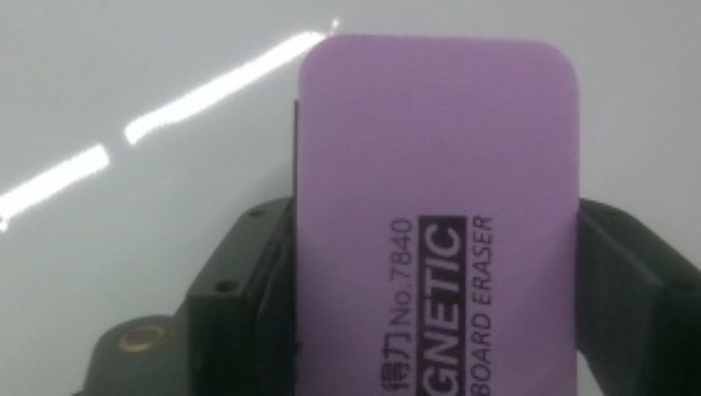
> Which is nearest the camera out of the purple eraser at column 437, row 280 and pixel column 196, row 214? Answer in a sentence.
Of the purple eraser at column 437, row 280 and pixel column 196, row 214, the lower depth value goes to the purple eraser at column 437, row 280.
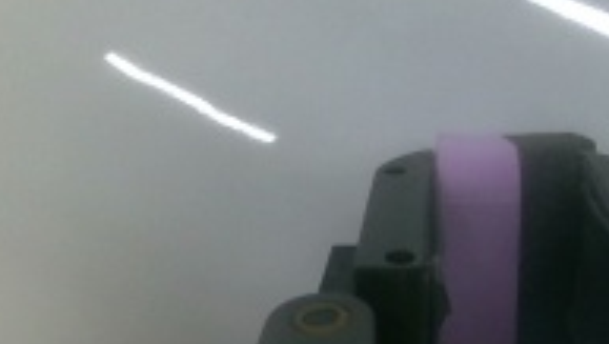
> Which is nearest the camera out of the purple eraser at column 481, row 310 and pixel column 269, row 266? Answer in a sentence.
Of the purple eraser at column 481, row 310 and pixel column 269, row 266, the lower depth value goes to the purple eraser at column 481, row 310.
